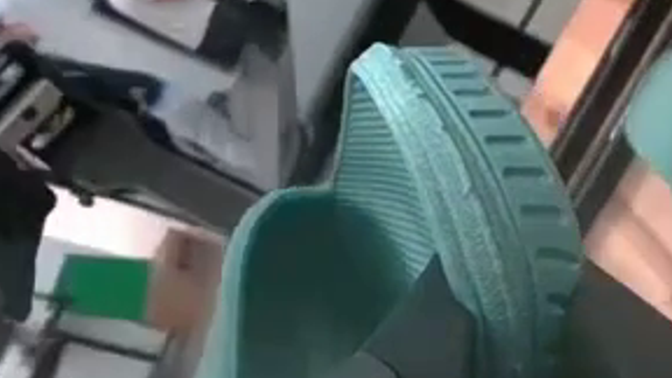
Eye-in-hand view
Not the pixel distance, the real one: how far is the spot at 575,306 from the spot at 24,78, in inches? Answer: 11.3 inches
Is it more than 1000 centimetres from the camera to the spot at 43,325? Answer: No
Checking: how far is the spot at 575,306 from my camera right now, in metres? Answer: 0.086 metres
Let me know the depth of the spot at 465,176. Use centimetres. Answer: 9.8 centimetres
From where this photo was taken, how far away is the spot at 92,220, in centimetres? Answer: 631.0 centimetres
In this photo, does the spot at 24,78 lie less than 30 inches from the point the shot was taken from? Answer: Yes
